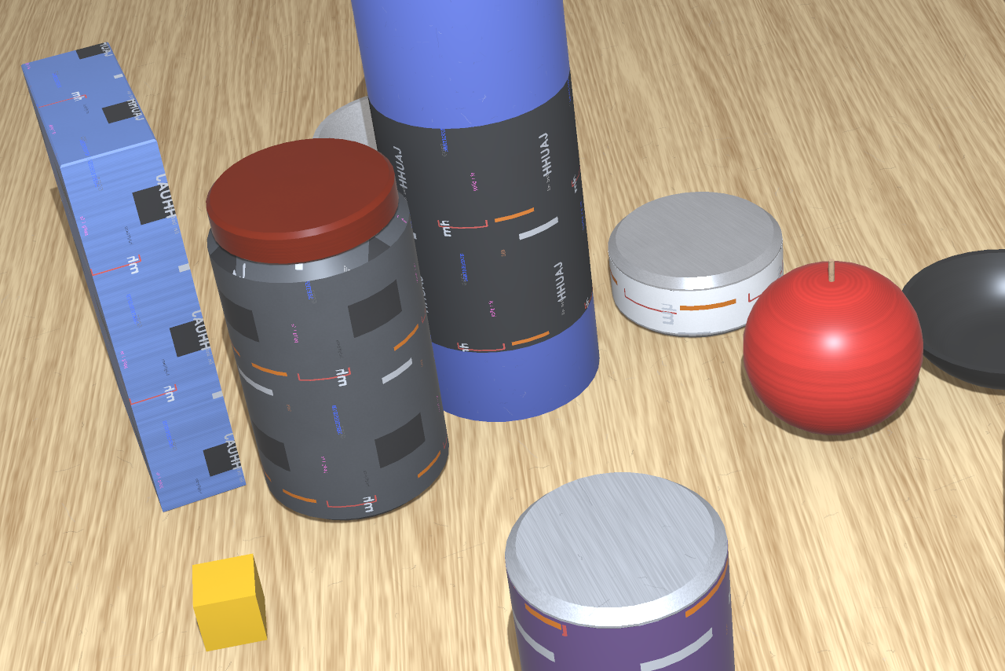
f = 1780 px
Seen from the camera, the point at (x=531, y=317) lies at a depth of 31.2 in.
Between the jar at (x=328, y=326) and the can at (x=694, y=262), the object deeper in the scene is the can.
The box at (x=136, y=271) is at a depth of 28.7 in.
